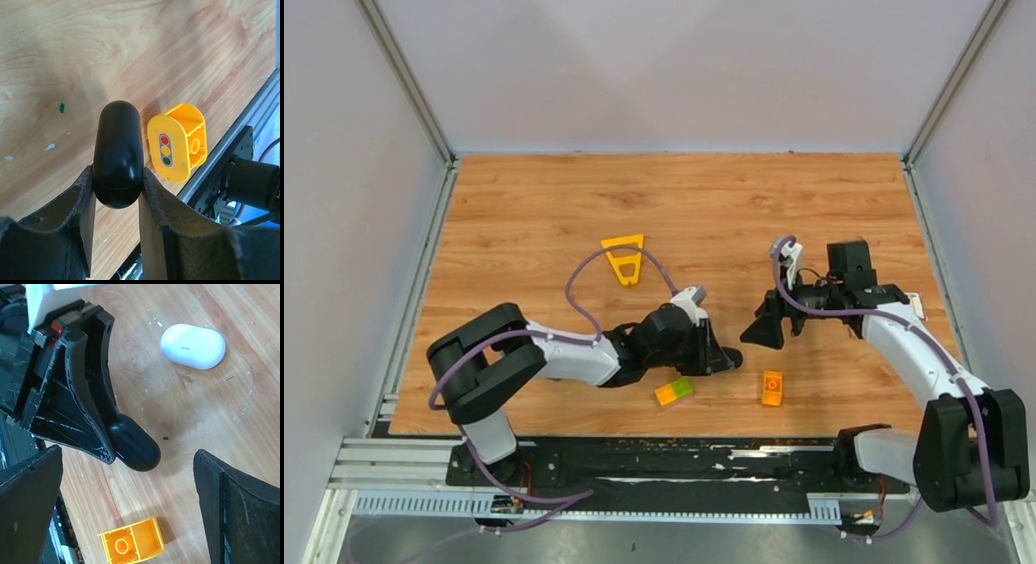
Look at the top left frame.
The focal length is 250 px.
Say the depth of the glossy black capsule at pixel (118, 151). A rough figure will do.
0.12 m.
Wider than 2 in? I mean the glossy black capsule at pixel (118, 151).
No.
